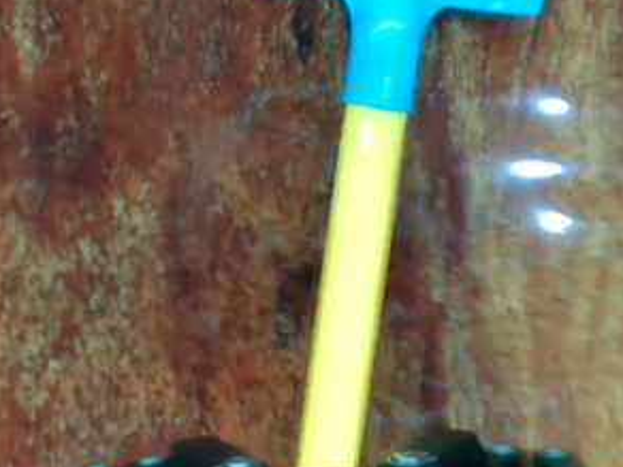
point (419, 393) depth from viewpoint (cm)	33.7
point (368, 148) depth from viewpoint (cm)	29.5
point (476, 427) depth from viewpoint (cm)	33.9
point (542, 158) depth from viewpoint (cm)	33.0
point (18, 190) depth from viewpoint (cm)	32.2
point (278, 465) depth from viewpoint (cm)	33.7
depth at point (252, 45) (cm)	32.0
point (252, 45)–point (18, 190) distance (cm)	9.2
